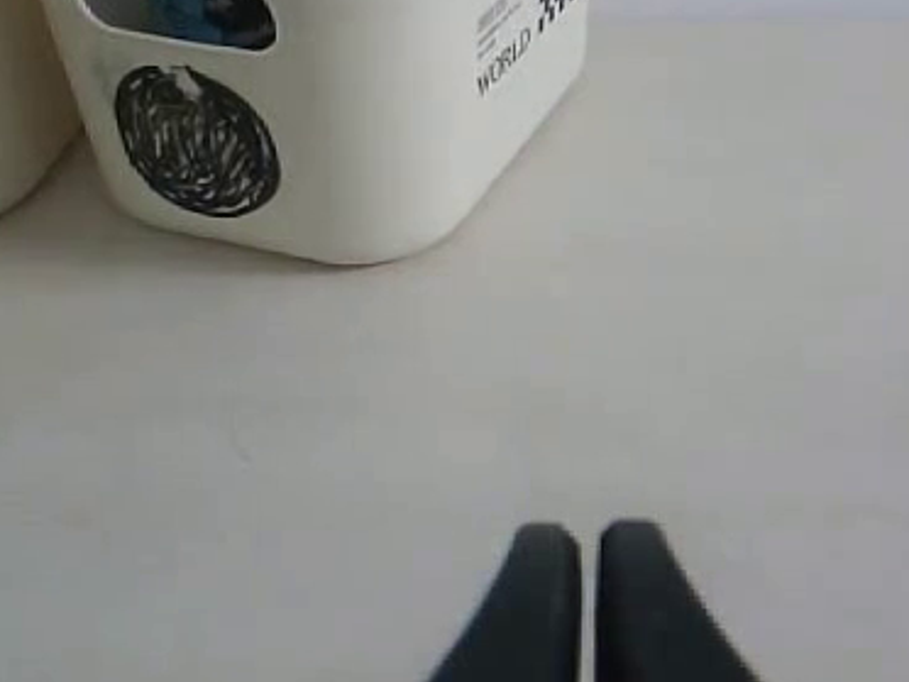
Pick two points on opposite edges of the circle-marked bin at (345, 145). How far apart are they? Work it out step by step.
Real size: about 23.3 cm
Edge pixels: (47, 6), (587, 6)
Apparent size = 587 - 47 = 540 px
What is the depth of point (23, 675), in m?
0.317
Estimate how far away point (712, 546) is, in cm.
35.4
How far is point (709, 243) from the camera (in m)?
0.484
